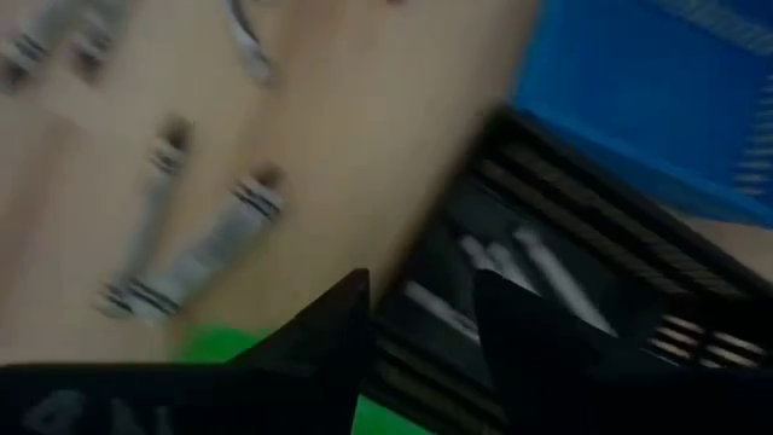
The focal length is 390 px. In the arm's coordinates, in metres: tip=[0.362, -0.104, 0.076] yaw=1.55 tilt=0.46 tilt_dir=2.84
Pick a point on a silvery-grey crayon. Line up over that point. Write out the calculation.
Silvery-grey crayon: at (162, 291)
Spot straight below the gripper: (388, 275)
Gap right in the picture ~ -0.103 m
Gap up in the picture ~ -0.007 m
Picture right, in the arm's axes = (cos(yaw), sin(yaw)) = (cos(1.55), sin(1.55)) = (0.021, 1.000)
Picture up, in the arm's axes = (-sin(yaw), cos(yaw)) = (-1.000, 0.021)
Move = gap right * picture right + gap up * picture up = -0.103 * (0.021, 1.000) + (-0.007) * (-1.000, 0.021) = (0.005, -0.103) m
Target = tip + move = (0.362, -0.104) + (0.005, -0.103) = (0.367, -0.207) m
Distance to move = sqrt(0.005**2 + (-0.103)**2) = 0.103 m
Lined up before moving (within 0.02 m)? 0.103 >= 0.02, so no
